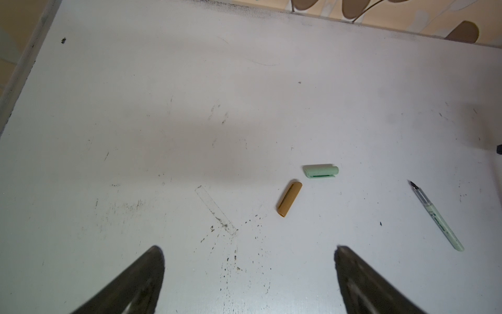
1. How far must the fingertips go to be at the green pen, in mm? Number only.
375
